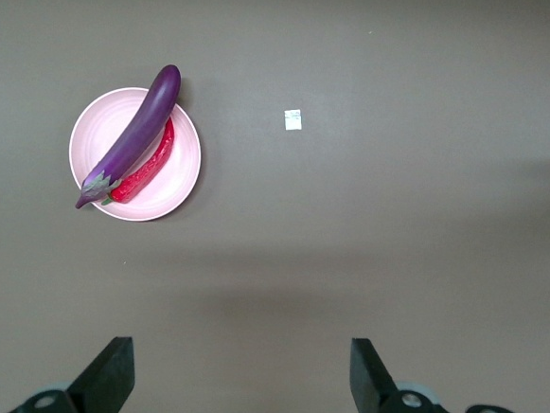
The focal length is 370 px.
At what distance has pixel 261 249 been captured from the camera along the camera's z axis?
1.912 ft

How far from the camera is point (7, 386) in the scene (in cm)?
59.9

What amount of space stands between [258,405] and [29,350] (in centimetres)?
39.1

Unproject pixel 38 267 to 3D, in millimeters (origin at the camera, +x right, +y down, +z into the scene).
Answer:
(-385, 99, 583)

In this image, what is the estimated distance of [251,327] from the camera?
0.593 metres

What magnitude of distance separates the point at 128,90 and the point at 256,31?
212mm

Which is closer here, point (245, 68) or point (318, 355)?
point (245, 68)

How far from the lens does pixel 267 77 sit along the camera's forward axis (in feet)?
1.840

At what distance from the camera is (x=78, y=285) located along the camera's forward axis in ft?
1.924

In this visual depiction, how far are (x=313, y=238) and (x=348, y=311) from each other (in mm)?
132

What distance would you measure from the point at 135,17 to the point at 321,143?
343mm

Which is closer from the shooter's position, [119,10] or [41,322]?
[119,10]

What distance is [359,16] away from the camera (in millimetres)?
554

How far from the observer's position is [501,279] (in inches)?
23.15

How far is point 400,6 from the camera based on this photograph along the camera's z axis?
1.814ft

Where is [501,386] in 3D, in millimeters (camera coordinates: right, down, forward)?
(370, 295, 603)

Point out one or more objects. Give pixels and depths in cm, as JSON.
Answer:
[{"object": "eggplant", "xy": [133, 134], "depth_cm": 50.5}, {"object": "brown table", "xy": [387, 242], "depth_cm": 58.3}, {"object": "small white scrap", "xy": [292, 119], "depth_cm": 56.6}, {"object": "pink plate", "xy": [174, 188], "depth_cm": 56.7}]

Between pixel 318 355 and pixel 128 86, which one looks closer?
pixel 128 86
